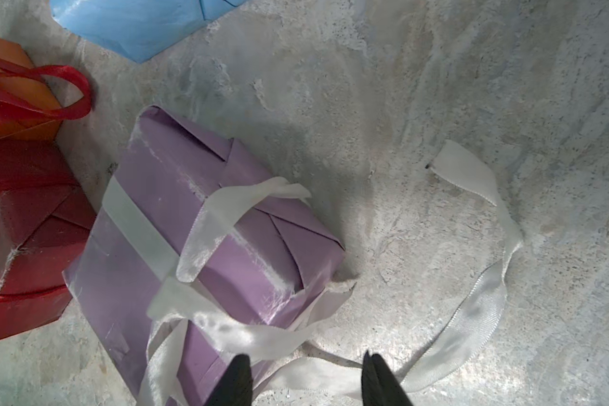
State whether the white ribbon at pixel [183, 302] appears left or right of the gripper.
The side of the gripper that the white ribbon at pixel [183, 302] is on is the left.
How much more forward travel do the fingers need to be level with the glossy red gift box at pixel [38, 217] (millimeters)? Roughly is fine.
The remaining forward travel before the fingers are even with the glossy red gift box at pixel [38, 217] is 186mm.
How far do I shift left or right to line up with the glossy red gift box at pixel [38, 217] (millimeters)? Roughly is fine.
Relative to the jaws, the side-to-side position of the glossy red gift box at pixel [38, 217] is 238mm to the left.
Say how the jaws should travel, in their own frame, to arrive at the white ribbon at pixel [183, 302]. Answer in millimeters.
In the end effector's own frame, reaching the white ribbon at pixel [183, 302] takes a move of 59mm to the left, 33mm down and 59mm forward.
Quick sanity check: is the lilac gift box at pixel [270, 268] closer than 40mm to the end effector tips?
Nope.
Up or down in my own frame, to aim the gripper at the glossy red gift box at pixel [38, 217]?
In the gripper frame, pointing straight at the glossy red gift box at pixel [38, 217] requires the gripper to move down.
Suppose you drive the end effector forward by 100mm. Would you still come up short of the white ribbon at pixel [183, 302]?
Nope.
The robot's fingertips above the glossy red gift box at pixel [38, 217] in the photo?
Nope.
